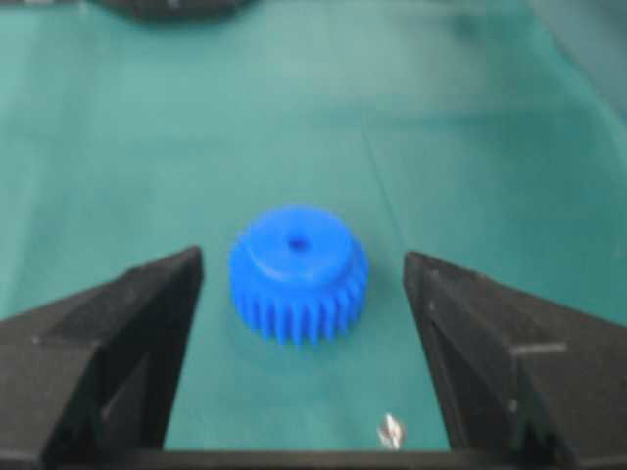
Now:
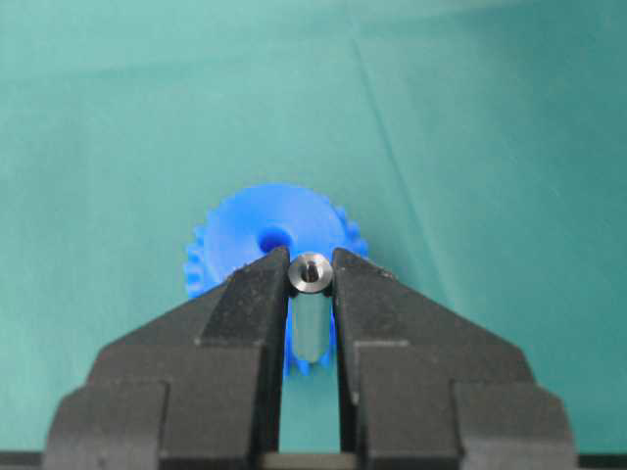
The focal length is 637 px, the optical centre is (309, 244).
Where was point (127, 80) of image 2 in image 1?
[189, 146]
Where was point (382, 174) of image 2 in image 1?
[381, 220]
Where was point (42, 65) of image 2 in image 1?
[124, 132]
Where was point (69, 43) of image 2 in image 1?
[145, 119]
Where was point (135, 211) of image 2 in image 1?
[190, 234]
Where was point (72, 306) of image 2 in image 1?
hidden
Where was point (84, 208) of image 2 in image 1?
[151, 229]
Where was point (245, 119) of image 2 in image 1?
[277, 178]
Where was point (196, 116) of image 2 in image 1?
[240, 173]
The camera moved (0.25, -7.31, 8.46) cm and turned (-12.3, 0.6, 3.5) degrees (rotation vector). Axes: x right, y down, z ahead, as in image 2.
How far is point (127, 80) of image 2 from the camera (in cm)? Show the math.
Same point in image 1: (189, 146)
Lens distortion: small
Without the rotation = (189, 146) rotated by (12.3, -0.6, -3.5) degrees = (164, 7)
Parallax in y = 7 − 80 = -73 px
Pixels from centre = 7 − 244 = -237 px
Depth = (focal length × move down − pixels from centre × move ahead) / parallax = (637 × (-7.31) − (-237) × 8.46) / (-73) = (-4656.47 − (-2005.02)) / (-73) = -2651.45 / (-73) = 36.3 cm
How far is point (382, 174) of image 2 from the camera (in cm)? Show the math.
Same point in image 1: (381, 220)
Lens distortion: small
Without the rotation = (381, 220) rotated by (12.3, -0.6, -3.5) degrees = (371, 76)
Parallax in y = 76 − 174 = -98 px
Pixels from centre = 76 − 244 = -168 px
Depth = (focal length × move down − pixels from centre × move ahead) / parallax = (637 × (-7.31) − (-168) × 8.46) / (-98) = (-4656.47 − (-1421.28)) / (-98) = -3235.19 / (-98) = 33.0 cm
